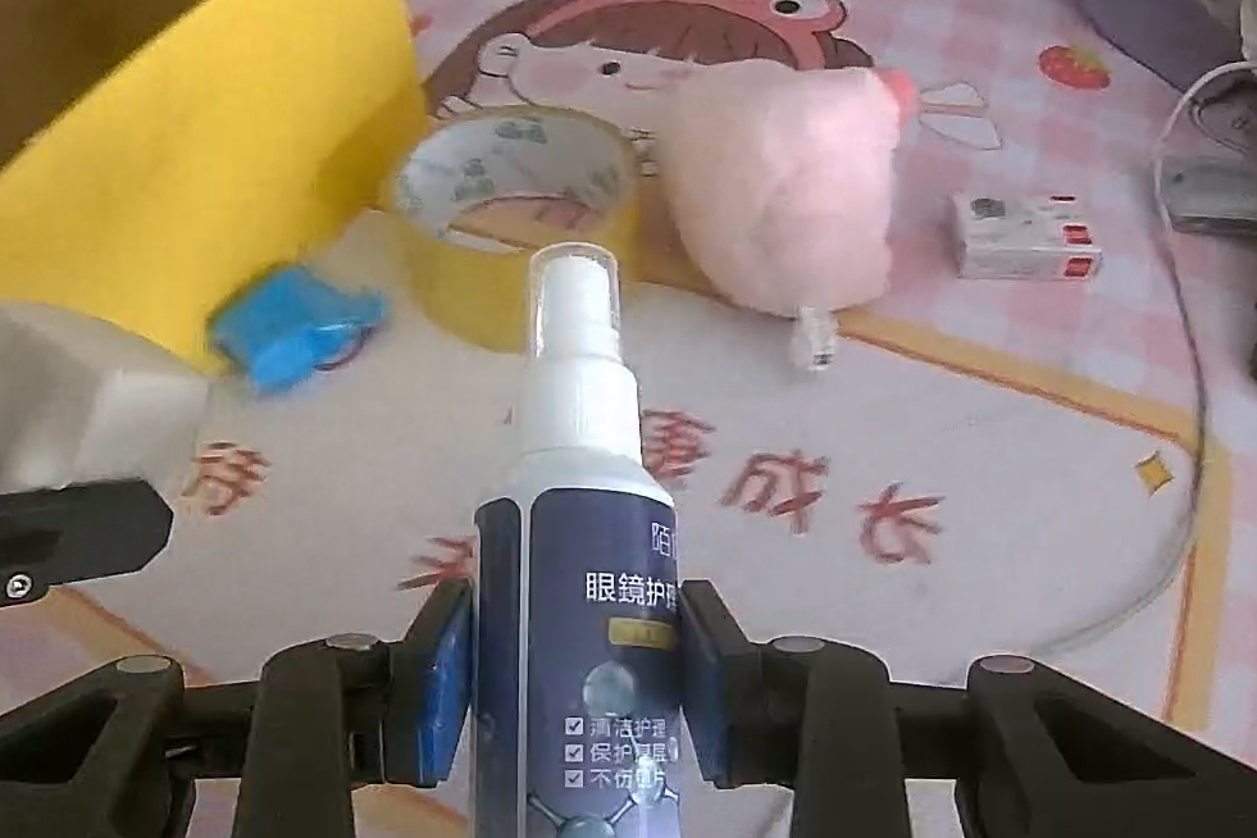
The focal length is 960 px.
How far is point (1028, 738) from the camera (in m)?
0.072
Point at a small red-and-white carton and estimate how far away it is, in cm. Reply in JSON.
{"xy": [1025, 237], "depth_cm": 30.8}
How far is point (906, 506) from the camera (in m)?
0.265
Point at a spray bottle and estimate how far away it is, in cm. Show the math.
Position in the image: (583, 549)
Edge pixels: (478, 554), (675, 554)
Size in the image = 675 - 478 = 197 px
Physical size ≈ 2.8 cm
Depth = focal length × physical size / size in the image = 960 × 2.8 / 197 = 13.6 cm
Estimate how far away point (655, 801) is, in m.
0.117
